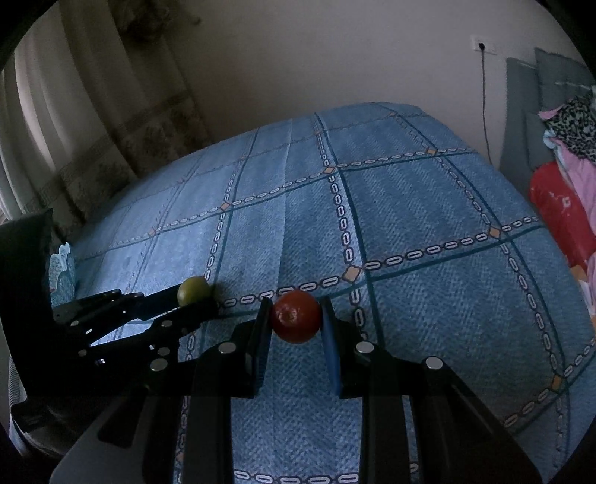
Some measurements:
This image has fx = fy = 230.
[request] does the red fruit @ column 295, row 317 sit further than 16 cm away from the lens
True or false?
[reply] False
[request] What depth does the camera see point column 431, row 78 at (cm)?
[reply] 75.1
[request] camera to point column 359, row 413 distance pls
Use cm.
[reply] 9.4
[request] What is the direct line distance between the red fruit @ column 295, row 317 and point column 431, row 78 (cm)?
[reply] 126.7
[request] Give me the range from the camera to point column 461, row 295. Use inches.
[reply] 4.4
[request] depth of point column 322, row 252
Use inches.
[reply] 6.9
